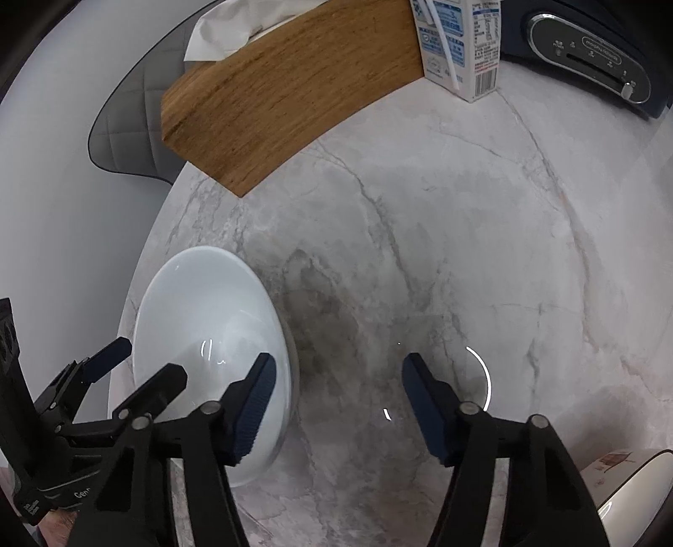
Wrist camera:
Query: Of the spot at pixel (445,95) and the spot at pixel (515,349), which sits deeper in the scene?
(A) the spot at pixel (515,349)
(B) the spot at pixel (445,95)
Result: (B)
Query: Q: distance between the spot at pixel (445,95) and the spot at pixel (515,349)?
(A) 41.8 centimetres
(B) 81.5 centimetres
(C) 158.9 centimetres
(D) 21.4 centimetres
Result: (D)
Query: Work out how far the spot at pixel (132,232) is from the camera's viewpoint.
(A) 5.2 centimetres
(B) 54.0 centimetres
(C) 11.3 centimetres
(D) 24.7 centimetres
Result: (B)
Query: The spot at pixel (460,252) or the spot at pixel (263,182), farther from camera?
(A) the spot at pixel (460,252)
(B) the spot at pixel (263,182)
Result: (B)
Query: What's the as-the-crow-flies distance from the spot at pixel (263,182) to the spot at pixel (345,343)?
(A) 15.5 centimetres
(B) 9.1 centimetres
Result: (A)
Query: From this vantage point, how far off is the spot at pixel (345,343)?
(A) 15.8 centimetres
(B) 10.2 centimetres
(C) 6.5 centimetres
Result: (A)
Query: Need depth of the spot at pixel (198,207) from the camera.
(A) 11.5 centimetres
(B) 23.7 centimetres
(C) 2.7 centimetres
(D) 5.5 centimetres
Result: (B)
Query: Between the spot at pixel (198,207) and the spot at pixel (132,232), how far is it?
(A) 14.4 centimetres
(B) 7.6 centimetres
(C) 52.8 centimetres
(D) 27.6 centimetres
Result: (C)
